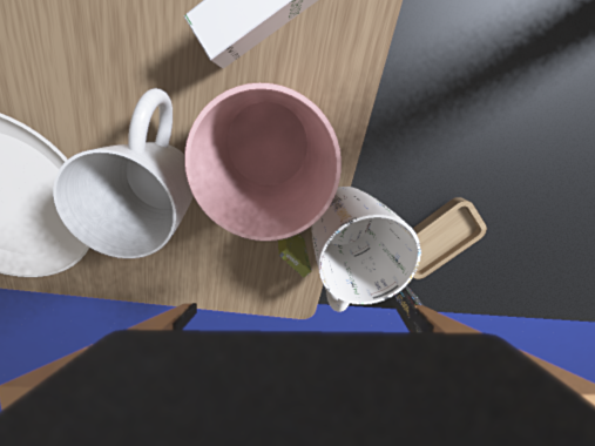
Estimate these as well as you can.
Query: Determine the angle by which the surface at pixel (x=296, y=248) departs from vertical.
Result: 1°.
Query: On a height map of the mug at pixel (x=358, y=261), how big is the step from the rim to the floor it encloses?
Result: 9.4 cm.
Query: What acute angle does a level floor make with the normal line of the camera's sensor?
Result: 67°.
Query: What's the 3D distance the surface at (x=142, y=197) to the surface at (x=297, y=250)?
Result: 15.8 cm.
